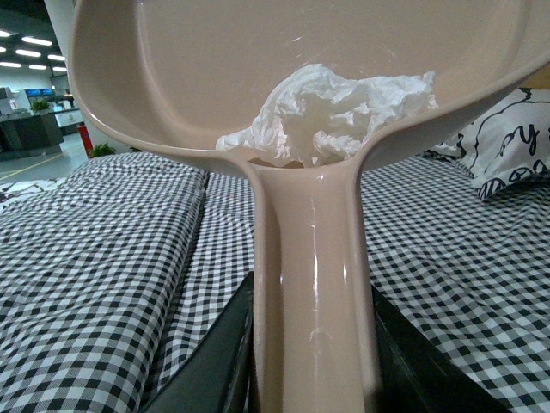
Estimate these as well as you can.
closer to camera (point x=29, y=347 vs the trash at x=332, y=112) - The trash at x=332, y=112.
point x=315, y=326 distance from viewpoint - 8.2 cm.
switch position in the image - No switch in this image.
